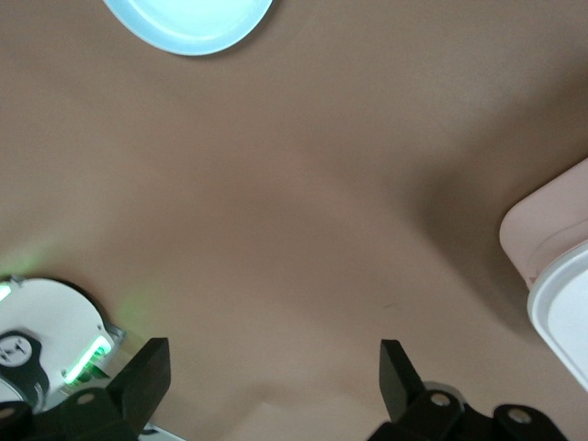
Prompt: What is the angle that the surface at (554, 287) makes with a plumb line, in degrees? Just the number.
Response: 43

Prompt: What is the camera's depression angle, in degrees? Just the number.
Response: 62

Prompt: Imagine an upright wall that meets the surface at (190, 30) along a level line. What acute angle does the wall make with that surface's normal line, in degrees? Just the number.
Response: 10

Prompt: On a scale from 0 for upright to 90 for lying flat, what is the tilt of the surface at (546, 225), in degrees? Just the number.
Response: 9

